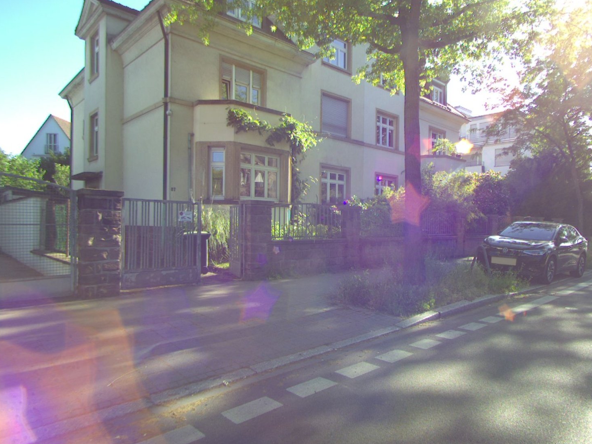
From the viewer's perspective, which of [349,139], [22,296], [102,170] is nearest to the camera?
[22,296]

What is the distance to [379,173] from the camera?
68.2 ft

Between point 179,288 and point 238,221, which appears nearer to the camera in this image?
point 179,288

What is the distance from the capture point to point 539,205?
2622 centimetres

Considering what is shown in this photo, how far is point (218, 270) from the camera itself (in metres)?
10.9

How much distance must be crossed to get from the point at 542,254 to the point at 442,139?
13.9 metres

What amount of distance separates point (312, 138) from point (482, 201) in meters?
12.6

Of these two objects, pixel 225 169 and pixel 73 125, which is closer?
pixel 225 169

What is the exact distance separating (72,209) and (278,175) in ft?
28.4

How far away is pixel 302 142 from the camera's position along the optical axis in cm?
1525

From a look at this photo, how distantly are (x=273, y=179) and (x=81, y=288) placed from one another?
1008 cm

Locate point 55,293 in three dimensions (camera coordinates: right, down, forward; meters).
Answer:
(-4.00, 1.15, 6.80)

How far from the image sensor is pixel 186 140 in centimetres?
1358

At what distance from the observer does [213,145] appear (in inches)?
533

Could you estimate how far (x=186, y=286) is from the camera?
8.21m

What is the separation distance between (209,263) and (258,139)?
188 inches

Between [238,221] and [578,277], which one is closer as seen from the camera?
[238,221]

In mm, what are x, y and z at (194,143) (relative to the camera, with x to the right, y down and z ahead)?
(-3430, -2552, 13721)

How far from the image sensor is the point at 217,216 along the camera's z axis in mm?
12482

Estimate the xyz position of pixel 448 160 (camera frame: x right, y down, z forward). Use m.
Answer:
(8.70, -3.39, 22.89)

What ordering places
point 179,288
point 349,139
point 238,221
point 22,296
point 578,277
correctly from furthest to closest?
point 349,139 → point 578,277 → point 238,221 → point 179,288 → point 22,296

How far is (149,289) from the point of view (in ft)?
25.4

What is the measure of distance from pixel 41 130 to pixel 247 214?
185ft
